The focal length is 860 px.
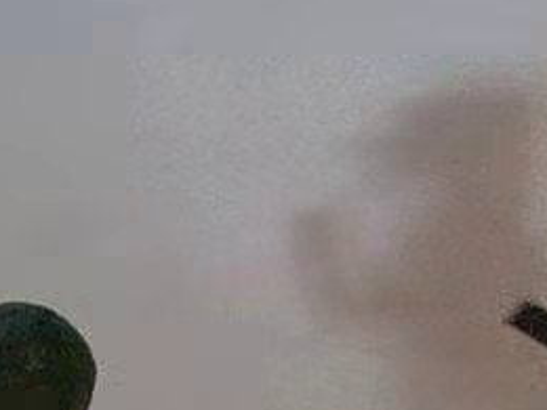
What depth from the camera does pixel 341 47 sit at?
0.312 m

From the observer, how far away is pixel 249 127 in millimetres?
340

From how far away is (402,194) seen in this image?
337 mm

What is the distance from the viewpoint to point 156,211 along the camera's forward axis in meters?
0.375

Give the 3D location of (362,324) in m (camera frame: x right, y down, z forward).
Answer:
(0.040, 0.054, 0.376)

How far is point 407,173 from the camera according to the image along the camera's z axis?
331mm

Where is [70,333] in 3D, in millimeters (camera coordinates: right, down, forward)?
(-23, 15, 97)

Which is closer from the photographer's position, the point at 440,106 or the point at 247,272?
the point at 440,106

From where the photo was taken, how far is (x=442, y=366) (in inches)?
14.80

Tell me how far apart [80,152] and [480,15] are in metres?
0.175

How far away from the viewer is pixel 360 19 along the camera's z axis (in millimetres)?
305

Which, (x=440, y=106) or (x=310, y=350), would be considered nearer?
(x=440, y=106)

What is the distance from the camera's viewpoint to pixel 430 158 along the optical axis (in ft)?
1.066

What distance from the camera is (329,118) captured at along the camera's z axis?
328mm

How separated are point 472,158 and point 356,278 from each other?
7.6cm

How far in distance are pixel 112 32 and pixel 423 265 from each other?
155 mm

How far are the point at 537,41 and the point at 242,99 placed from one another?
0.110 m

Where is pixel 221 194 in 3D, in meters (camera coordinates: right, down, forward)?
(-0.022, -0.004, 0.361)

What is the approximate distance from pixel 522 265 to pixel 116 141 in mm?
174

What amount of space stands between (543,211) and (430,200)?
4.3cm
